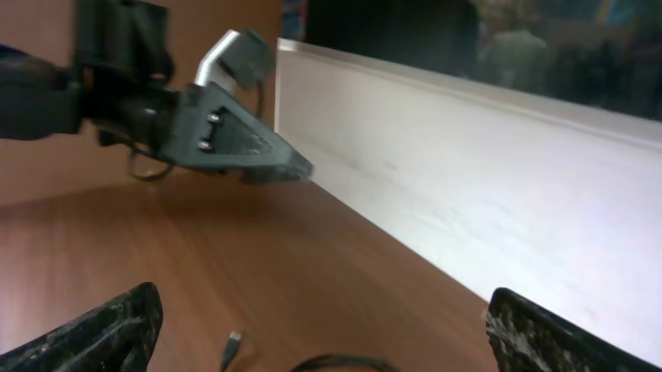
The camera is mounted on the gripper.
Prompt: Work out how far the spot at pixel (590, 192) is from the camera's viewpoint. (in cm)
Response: 49.5 cm.

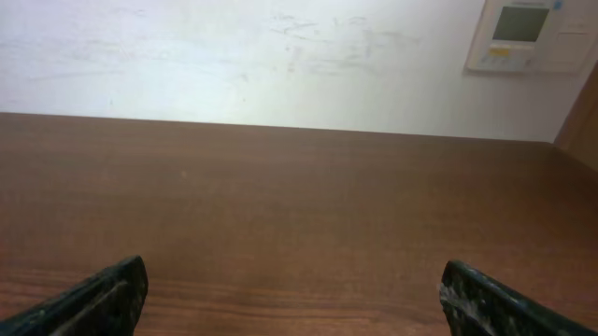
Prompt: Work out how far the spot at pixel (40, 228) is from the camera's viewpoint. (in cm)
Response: 33.9 cm.

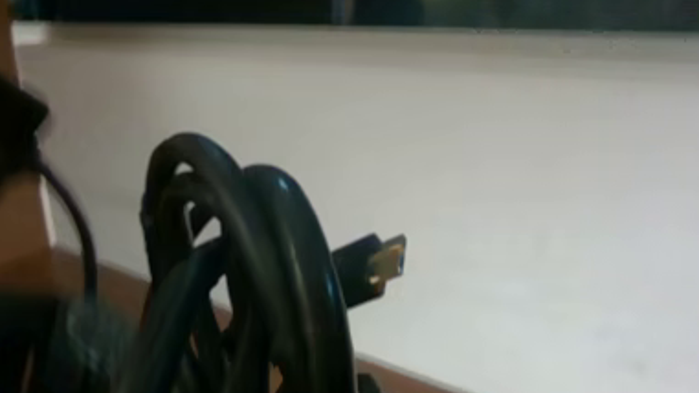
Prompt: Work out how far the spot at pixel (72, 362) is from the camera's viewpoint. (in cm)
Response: 20.0 cm.

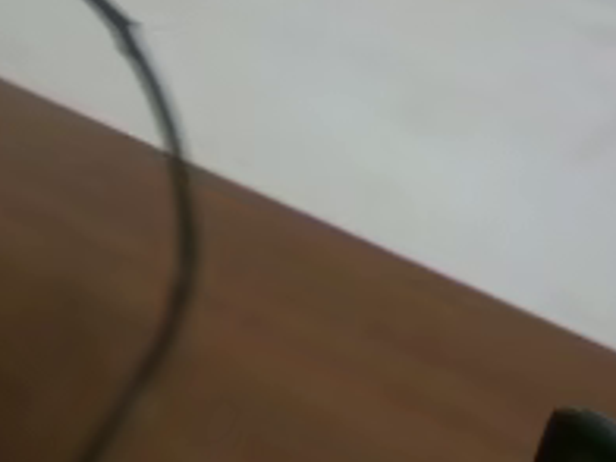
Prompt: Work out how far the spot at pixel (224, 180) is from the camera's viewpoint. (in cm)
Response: 69.7 cm.

